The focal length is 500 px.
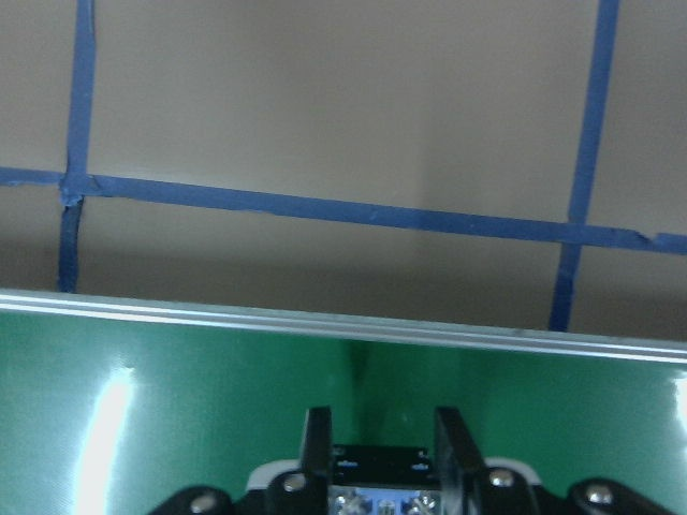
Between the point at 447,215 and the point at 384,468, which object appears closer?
the point at 384,468

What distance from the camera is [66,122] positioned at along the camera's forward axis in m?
0.235

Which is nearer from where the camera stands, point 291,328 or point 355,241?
point 291,328

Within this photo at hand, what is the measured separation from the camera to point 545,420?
0.185m

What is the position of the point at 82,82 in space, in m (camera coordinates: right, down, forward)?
(-0.124, -0.082, 0.233)

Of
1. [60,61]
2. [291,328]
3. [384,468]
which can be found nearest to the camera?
[384,468]

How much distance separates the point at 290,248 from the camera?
245 millimetres

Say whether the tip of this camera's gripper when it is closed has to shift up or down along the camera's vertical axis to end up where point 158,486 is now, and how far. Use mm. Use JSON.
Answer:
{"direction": "down", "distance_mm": 27}

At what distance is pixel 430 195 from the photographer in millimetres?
244

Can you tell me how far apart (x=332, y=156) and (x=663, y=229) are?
0.169 meters

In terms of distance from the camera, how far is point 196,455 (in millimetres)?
183

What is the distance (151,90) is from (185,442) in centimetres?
15.9

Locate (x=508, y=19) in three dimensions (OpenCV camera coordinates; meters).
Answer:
(0.077, -0.112, 0.235)

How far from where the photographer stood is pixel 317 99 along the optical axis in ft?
0.778

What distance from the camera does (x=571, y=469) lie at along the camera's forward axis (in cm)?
18.7

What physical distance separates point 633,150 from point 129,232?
24.9 cm

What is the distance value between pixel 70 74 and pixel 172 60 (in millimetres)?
48

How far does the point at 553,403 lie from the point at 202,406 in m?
0.129

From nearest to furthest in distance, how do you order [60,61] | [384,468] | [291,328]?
[384,468]
[291,328]
[60,61]

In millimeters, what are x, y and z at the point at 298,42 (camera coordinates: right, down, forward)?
(-22, -101, 234)

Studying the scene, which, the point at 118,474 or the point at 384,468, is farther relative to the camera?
the point at 118,474

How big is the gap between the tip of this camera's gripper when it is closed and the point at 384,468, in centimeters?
1.6

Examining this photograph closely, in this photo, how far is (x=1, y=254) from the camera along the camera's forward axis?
24.1 centimetres

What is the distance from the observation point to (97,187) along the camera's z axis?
0.239 metres

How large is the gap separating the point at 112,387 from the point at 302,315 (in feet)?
0.239

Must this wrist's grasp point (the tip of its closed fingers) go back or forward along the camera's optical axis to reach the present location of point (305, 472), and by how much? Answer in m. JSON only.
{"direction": "back", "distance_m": 0.043}

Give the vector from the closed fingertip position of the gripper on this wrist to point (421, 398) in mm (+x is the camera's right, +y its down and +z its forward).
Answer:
(16, -6, 23)
